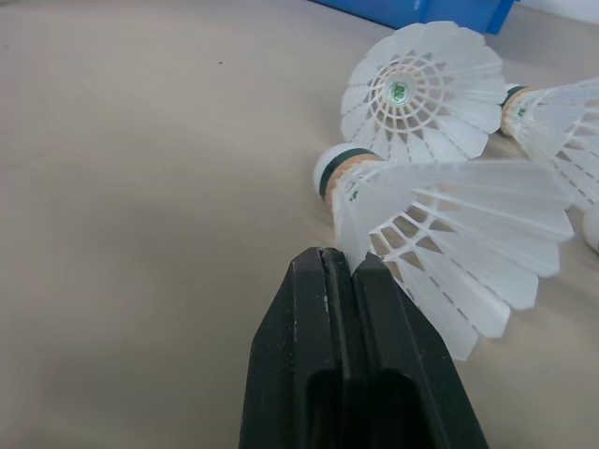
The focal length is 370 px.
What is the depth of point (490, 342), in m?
0.111
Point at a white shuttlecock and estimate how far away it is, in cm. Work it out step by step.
Location: (464, 233)
Edge pixels: (369, 152), (535, 294)
Size in pixels = √((535 − 369)² + (294 − 152)²) = 218 px
Actual size ≈ 7.1 cm
Depth = focal length × actual size ÷ size in pixels = 370 × 7.1 ÷ 218 = 12.1 cm
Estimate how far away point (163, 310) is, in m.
0.099
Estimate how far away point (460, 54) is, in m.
0.160
